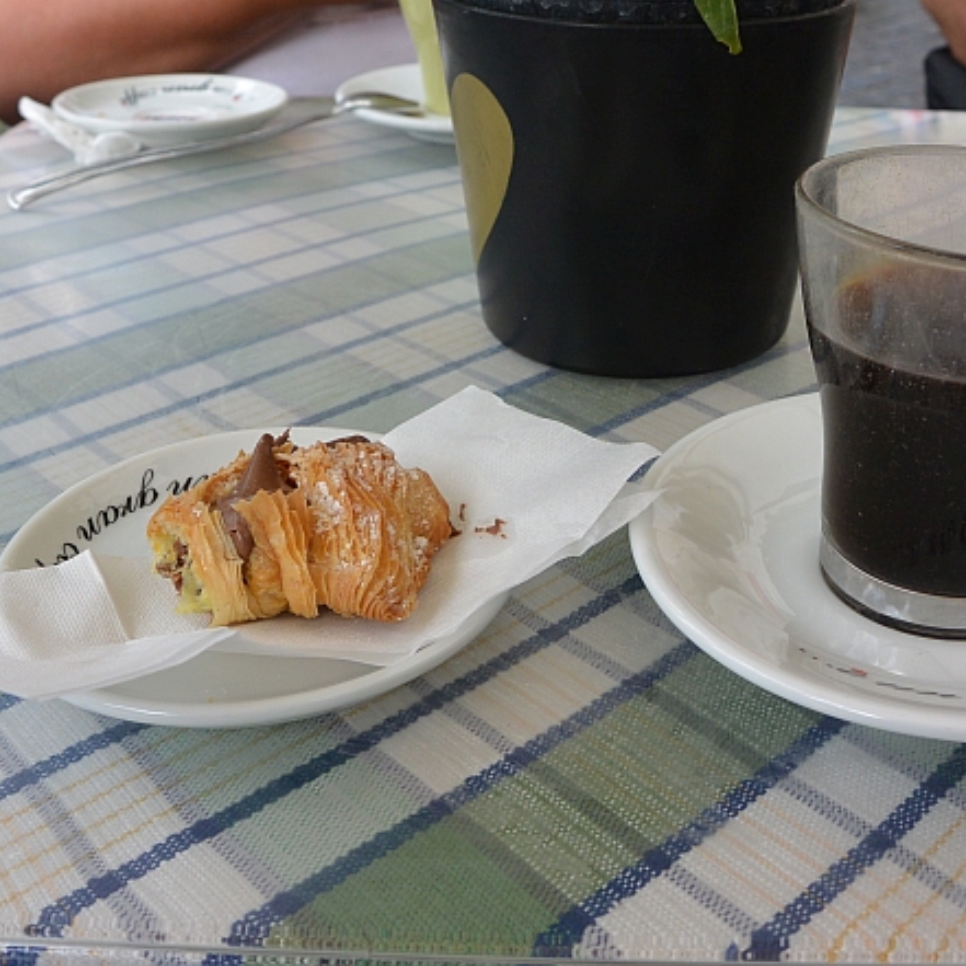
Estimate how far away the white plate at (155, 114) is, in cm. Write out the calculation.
Edge pixels: (50, 107), (284, 107)
Physical size across the line of sight ≈ 12.0 cm
Apparent size = 284 − 50 = 234 px
Focal length ≈ 1310 px
Depth = focal length × physical size ÷ apparent size = 1310 × 12.0 ÷ 234 = 67.2 cm
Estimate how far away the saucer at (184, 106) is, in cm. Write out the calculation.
Edge pixels: (58, 116), (287, 93)
Physical size across the line of sight ≈ 11.8 cm
Apparent size = √((287 − 58)² + (116 − 93)²) = 230 px
Depth = focal length × physical size ÷ apparent size = 1310 × 11.8 ÷ 230 = 67.2 cm
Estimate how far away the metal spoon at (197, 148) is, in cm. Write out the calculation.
Edge pixels: (7, 196), (418, 101)
Physical size across the line of sight ≈ 19.7 cm
Apparent size = √((418 − 7)² + (196 − 101)²) = 422 px
Depth = focal length × physical size ÷ apparent size = 1310 × 19.7 ÷ 422 = 61.2 cm
